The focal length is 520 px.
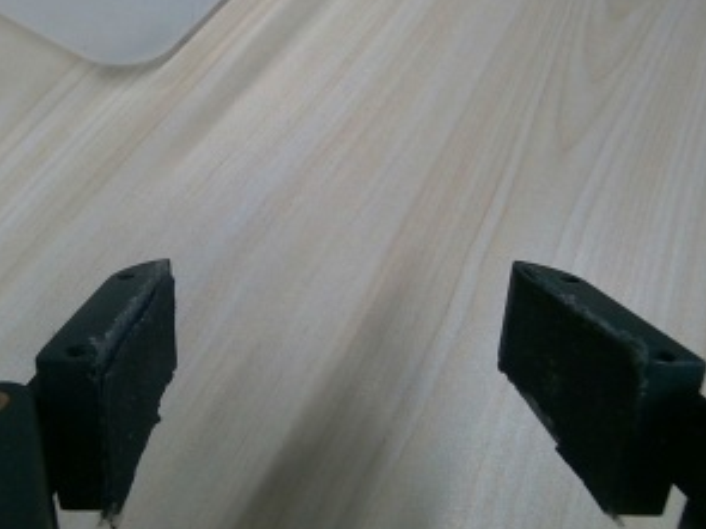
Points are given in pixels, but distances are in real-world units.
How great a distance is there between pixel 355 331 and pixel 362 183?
0.05 m

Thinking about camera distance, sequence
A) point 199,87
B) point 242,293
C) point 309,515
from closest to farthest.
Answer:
point 309,515
point 242,293
point 199,87

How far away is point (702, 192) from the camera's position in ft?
0.63

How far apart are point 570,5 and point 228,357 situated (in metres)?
0.20

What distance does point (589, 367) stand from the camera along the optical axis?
8.0 cm

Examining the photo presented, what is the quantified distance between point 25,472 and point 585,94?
21.1cm

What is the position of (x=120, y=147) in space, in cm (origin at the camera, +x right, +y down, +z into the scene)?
(-7.2, -3.7, 15.4)

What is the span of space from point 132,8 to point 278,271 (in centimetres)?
11.3

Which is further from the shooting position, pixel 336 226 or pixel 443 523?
pixel 336 226

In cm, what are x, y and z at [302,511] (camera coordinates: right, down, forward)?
(-1.2, 5.8, 12.2)

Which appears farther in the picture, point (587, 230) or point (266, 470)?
point (587, 230)

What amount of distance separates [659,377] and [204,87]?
153 mm

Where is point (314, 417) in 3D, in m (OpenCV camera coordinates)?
(-0.010, 0.039, 0.132)

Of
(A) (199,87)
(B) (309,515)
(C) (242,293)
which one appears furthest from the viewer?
(A) (199,87)

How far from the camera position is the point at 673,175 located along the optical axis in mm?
193

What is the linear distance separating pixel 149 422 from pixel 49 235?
0.08m

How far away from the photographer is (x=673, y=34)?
8.97 inches

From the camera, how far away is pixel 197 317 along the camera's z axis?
0.14 m

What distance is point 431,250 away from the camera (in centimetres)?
16.0

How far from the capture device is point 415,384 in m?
0.14

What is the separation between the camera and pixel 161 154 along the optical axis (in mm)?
156

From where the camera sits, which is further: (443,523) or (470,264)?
(470,264)

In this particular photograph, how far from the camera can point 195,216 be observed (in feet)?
0.49
